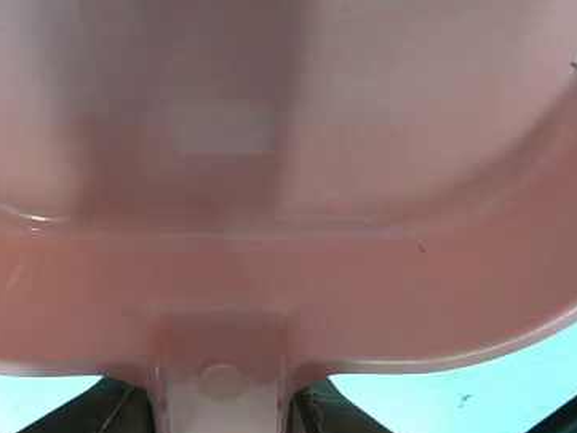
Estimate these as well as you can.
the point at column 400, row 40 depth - 10.7 centimeters
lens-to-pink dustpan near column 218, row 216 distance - 12.6 centimeters
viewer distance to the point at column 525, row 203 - 12.0 centimeters
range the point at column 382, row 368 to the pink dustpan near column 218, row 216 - 4.4 centimeters
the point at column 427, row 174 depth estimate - 12.3 centimeters
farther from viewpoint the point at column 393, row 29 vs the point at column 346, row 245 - the point at column 346, row 245
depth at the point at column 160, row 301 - 11.6 centimeters
